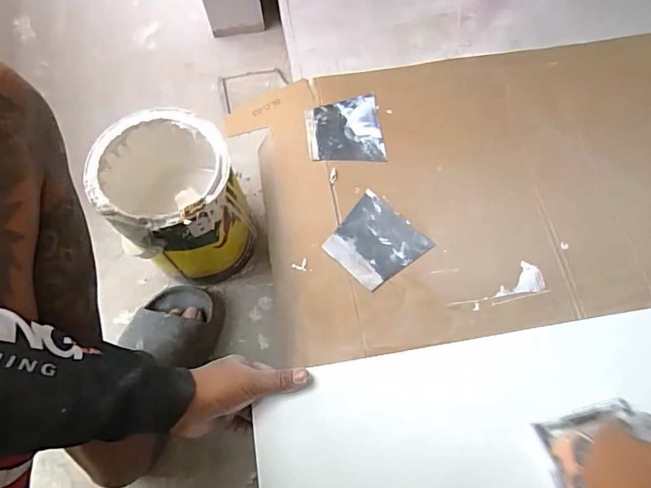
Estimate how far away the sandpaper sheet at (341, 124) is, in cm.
62.5
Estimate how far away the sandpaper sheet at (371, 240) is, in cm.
56.6
